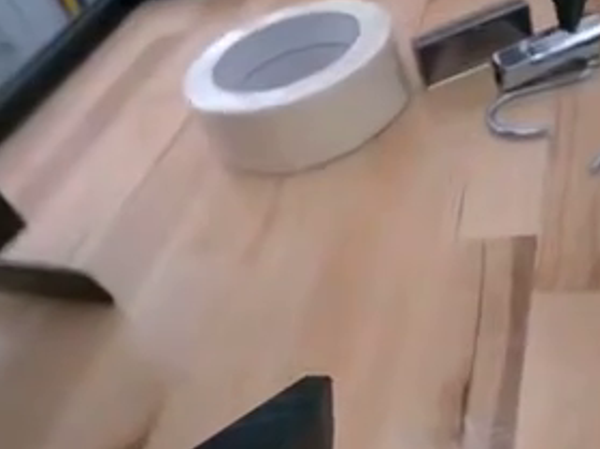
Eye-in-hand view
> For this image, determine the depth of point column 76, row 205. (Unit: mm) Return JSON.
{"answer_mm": 407}
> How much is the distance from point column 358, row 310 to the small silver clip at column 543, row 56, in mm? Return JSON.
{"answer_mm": 164}
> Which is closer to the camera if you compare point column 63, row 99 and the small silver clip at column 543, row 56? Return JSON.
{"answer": "small silver clip at column 543, row 56"}
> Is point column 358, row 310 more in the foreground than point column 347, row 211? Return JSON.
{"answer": true}
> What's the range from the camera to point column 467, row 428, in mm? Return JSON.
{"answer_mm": 209}
